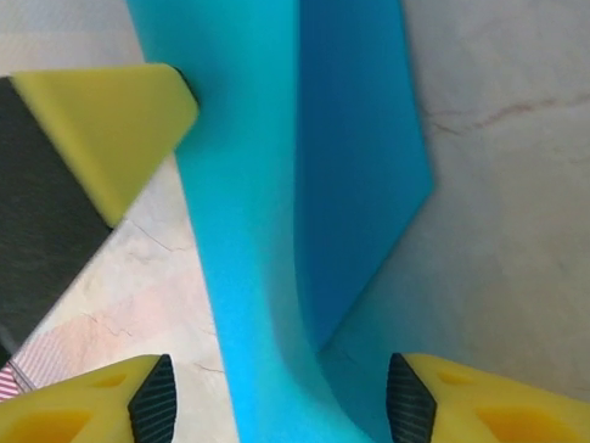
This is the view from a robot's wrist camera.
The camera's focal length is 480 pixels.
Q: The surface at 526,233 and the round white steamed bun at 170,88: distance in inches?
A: I don't see any round white steamed bun in this image.
